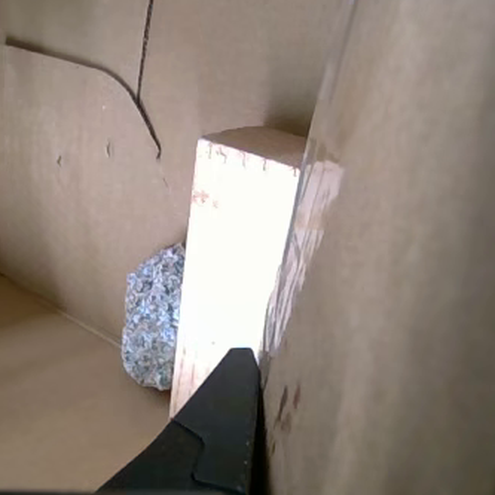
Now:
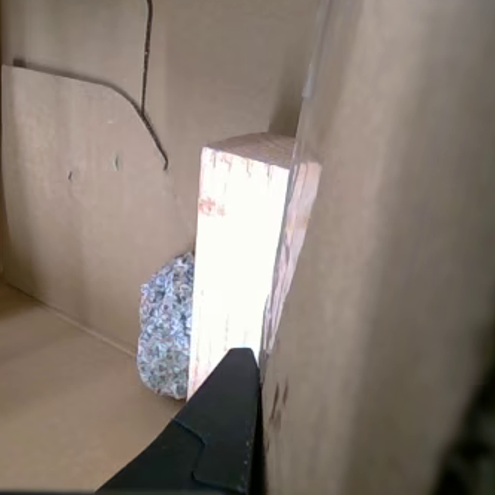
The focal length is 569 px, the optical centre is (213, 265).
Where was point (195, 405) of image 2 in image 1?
on the gripper
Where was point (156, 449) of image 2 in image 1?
on the gripper
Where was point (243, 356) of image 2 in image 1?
on the gripper
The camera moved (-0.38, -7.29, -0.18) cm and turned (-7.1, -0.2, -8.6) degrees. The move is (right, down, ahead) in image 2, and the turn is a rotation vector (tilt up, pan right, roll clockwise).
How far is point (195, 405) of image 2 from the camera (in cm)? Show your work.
Match in image 1: it moves with the camera, so can't triangulate
Depth ≈ 7.7 cm
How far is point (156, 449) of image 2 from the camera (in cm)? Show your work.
Match in image 1: it moves with the camera, so can't triangulate
Depth ≈ 6.4 cm
